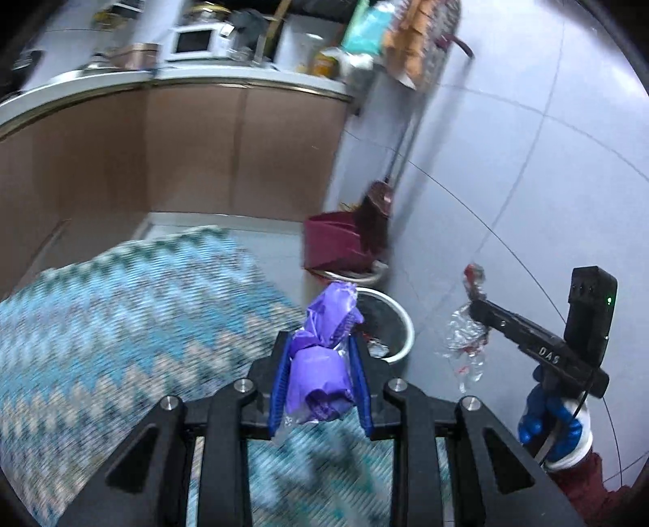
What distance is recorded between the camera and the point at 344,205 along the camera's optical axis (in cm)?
99.4

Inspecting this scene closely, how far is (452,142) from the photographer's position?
54.3cm

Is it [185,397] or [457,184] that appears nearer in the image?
[185,397]

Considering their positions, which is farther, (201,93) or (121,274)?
(201,93)

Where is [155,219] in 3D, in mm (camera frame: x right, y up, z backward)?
(-865, 280, -1068)

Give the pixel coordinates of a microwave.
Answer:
(199, 41)

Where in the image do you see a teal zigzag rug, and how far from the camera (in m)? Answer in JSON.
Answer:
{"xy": [134, 312], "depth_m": 0.262}

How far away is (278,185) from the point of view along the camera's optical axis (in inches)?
43.31

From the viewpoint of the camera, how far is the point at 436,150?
612 millimetres

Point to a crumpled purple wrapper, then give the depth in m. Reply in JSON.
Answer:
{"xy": [325, 353], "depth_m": 0.103}

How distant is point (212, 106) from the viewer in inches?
30.74

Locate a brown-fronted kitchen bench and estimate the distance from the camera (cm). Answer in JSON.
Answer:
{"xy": [203, 146], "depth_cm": 89.3}

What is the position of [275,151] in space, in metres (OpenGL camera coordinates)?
(-0.200, 0.530, -0.981)

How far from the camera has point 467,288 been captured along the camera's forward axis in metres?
0.218

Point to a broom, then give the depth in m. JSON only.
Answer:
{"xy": [377, 215], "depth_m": 0.681}

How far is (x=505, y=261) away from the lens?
16.05 inches

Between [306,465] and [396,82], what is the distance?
1.043 meters

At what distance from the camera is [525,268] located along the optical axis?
360mm

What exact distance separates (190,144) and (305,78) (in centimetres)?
55.8

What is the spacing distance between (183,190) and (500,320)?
1249 mm

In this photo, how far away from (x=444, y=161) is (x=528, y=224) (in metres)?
0.325

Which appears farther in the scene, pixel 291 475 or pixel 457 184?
pixel 457 184
